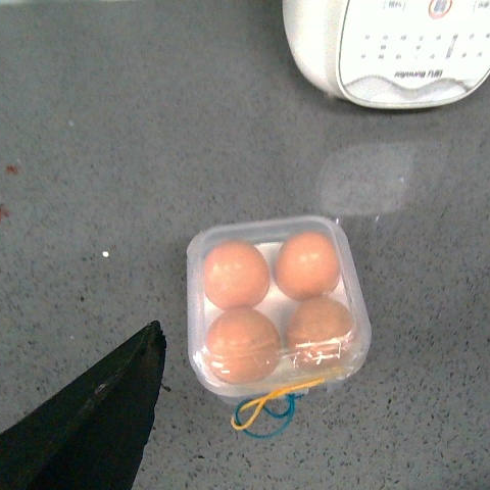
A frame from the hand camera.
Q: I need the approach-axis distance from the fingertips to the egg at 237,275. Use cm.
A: 12.0 cm
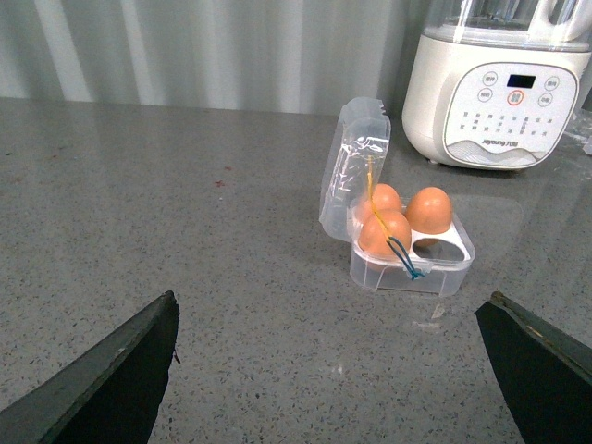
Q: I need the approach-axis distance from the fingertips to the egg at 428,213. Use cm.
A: 21.2 cm
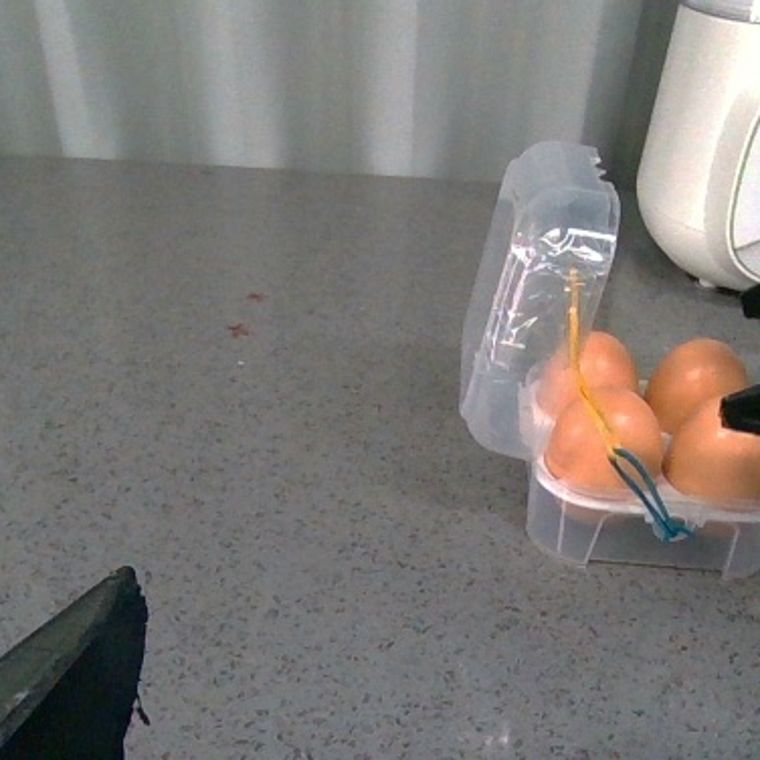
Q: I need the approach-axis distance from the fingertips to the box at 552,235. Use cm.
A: 17.1 cm
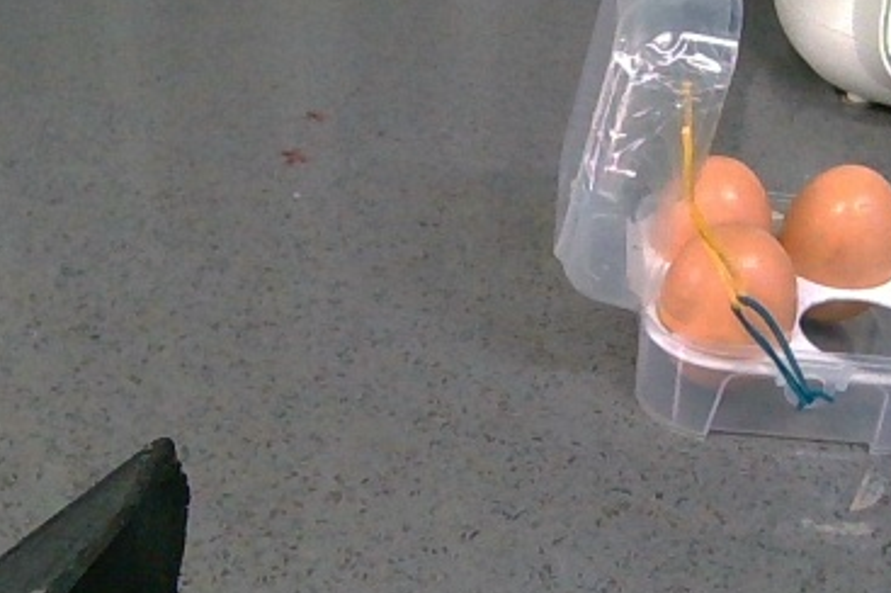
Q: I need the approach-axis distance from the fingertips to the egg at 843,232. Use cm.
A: 21.2 cm
